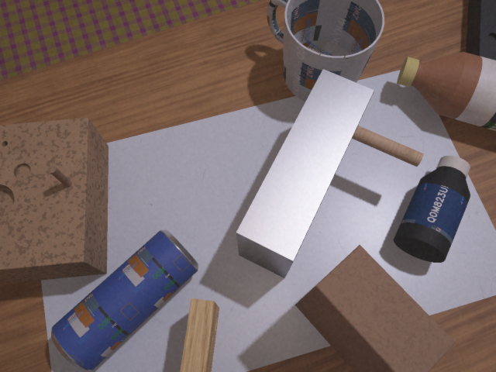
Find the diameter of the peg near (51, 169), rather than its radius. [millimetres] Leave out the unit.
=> 7
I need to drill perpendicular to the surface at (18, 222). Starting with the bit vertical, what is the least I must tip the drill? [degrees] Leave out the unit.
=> 0
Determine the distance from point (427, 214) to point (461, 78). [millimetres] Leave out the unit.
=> 146
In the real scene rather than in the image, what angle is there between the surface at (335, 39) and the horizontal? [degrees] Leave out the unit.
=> 84
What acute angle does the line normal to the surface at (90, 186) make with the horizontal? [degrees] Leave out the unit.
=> 0
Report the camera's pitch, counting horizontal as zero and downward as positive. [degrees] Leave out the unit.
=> 70
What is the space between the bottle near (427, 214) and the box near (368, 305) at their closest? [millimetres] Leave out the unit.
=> 70
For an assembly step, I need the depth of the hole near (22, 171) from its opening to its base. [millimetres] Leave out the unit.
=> 4
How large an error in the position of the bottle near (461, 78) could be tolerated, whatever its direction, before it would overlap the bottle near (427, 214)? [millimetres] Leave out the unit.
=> 51
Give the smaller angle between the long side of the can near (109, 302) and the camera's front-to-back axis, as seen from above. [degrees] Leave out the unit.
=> 46
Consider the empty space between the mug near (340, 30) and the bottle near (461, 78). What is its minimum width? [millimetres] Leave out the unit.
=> 39
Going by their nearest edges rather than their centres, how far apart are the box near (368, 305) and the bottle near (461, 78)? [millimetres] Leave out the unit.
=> 213
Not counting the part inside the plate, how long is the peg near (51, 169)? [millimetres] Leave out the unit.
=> 35
